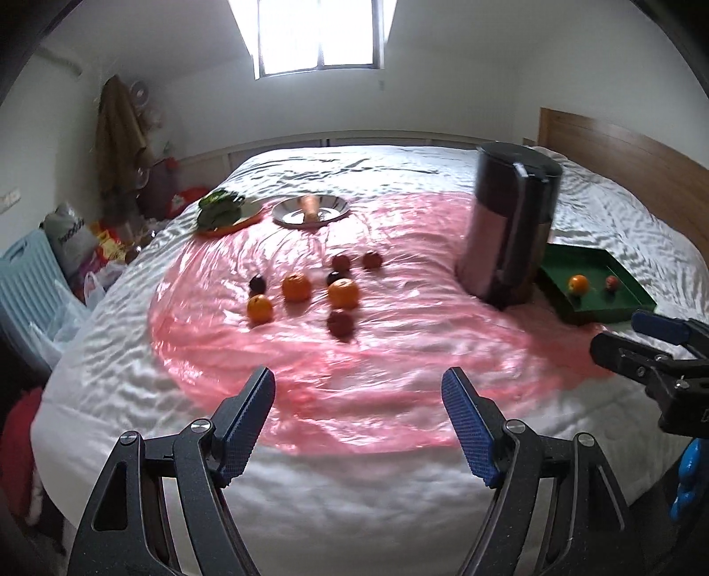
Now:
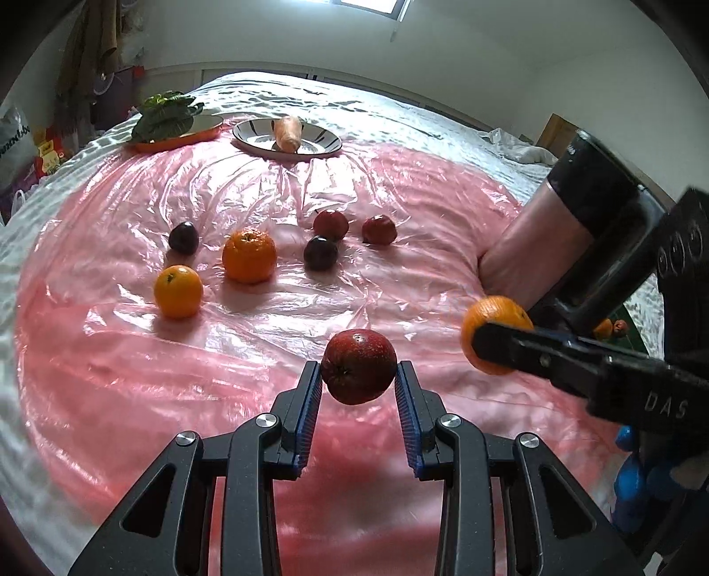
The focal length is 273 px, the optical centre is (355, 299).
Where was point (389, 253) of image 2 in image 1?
[379, 272]
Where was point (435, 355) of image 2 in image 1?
[400, 317]
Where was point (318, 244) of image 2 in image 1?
[333, 276]
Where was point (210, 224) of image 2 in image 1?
[271, 275]
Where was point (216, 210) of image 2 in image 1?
[273, 267]
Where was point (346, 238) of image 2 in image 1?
[351, 269]
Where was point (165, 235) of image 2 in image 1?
[246, 284]
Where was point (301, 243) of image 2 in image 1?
[324, 276]
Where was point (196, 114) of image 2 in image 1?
[241, 205]
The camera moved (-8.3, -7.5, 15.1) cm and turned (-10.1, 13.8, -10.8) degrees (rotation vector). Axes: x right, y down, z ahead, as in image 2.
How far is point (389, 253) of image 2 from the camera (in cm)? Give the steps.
Match in image 1: (379, 272)
Lens distortion: small
With the camera's turn undone = (379, 272) rotated by (10.1, -13.8, 10.8) degrees = (322, 221)
Disparity in x = 322 - 389 = -67 px
Pixels from centre = 322 - 355 = -33 px
Depth = (focal length * move right - pixels from centre * move ahead) / disparity = (273 * (-8.3) - (-33) * 15.1) / (-67) = (-2265.9 - (-498.3)) / (-67) = -1767.6 / (-67) = 26.4 cm
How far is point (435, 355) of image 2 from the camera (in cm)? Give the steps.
Match in image 1: (400, 317)
Lens distortion: small
With the camera's turn undone = (400, 317) rotated by (10.1, -13.8, 10.8) degrees = (334, 271)
Disparity in x = 334 - 435 = -101 px
Pixels from centre = 334 - 355 = -21 px
Depth = (focal length * move right - pixels from centre * move ahead) / disparity = (273 * (-8.3) - (-21) * 15.1) / (-101) = (-2265.9 - (-317.1)) / (-101) = -1948.8 / (-101) = 19.3 cm
